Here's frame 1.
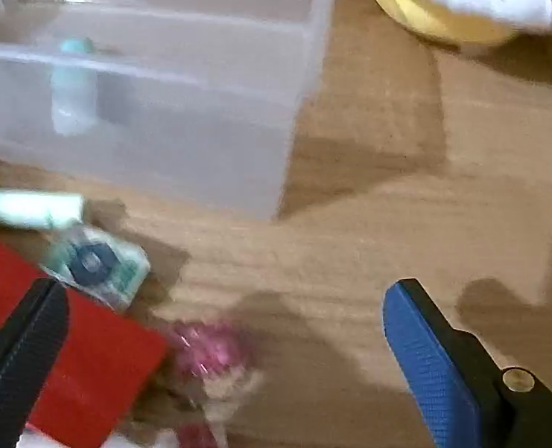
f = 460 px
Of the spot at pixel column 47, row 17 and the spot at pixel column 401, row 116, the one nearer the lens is the spot at pixel column 401, row 116.
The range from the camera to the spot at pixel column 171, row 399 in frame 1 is 14.7 centimeters.
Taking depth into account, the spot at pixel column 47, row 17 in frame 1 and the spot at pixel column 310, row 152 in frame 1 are 21.5 centimeters apart.
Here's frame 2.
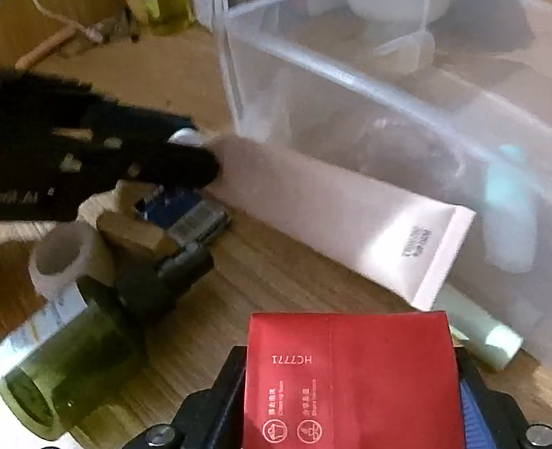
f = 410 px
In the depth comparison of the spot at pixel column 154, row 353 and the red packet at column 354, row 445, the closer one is the red packet at column 354, row 445.
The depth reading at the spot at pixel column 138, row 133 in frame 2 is 18.4 centimeters.
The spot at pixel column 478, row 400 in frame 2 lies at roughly 7.9 centimeters from the camera.
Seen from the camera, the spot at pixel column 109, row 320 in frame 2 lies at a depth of 12.3 centimeters.
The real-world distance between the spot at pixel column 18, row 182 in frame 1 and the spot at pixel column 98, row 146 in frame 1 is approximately 5.7 centimeters.
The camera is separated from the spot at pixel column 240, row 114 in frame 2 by 20.3 centimeters.
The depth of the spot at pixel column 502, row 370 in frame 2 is 12.0 centimeters.
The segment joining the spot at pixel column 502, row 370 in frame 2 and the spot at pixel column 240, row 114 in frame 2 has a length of 16.7 centimeters.
